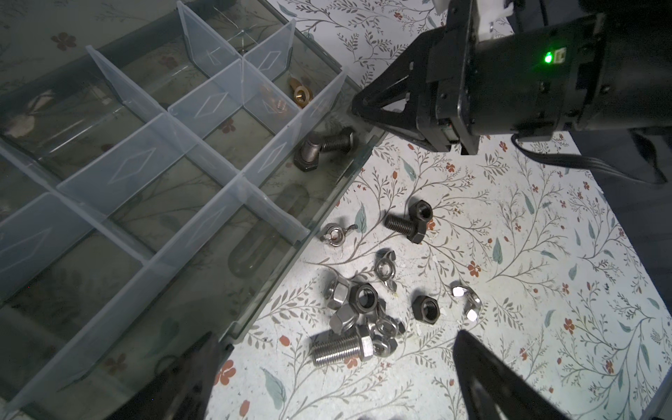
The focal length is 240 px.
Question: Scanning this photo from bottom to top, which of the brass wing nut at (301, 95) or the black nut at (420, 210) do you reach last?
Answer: the brass wing nut

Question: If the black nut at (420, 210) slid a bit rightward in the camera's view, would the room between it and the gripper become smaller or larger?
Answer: larger

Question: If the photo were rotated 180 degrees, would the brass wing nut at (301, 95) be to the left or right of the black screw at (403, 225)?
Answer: right

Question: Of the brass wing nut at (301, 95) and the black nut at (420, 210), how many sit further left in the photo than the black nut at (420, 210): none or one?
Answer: one

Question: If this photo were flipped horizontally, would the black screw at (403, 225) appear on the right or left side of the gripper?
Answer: left

